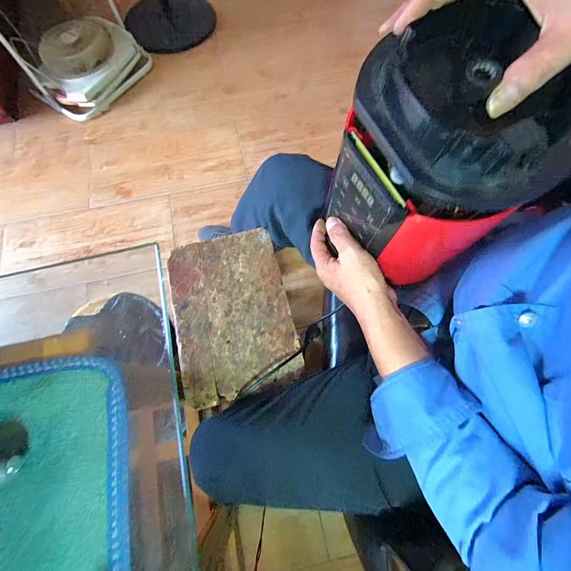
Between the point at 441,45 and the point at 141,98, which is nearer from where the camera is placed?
the point at 441,45

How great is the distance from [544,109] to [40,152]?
1557 millimetres

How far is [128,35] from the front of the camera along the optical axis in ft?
4.17

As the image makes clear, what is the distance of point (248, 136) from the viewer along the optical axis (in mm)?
1199

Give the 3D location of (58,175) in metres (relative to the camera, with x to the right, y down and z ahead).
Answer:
(-0.886, -0.427, 1.134)

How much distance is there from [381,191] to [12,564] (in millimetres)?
410

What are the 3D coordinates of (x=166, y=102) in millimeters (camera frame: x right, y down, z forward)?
(-522, -801, 1275)

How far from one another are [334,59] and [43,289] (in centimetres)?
154.3

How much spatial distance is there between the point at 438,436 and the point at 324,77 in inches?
59.10

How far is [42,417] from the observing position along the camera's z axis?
23.9cm

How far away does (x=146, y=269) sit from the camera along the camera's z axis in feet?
3.23

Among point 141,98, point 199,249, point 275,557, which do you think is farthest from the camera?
point 141,98

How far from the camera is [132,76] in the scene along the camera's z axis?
1.28 meters

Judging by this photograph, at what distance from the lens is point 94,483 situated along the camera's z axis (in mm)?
228

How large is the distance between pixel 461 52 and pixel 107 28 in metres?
1.62

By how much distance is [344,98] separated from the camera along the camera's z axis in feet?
4.20

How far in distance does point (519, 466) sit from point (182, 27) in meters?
1.88

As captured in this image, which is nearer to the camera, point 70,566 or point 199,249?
point 70,566

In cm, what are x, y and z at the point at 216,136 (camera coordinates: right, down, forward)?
(-28.5, -62.1, 121.2)

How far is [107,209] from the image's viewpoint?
108.4 centimetres

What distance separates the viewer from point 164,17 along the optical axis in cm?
132.5

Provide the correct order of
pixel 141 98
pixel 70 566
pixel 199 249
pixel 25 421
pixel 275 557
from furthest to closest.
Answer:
pixel 141 98 → pixel 275 557 → pixel 199 249 → pixel 25 421 → pixel 70 566

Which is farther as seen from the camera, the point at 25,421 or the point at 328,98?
the point at 328,98
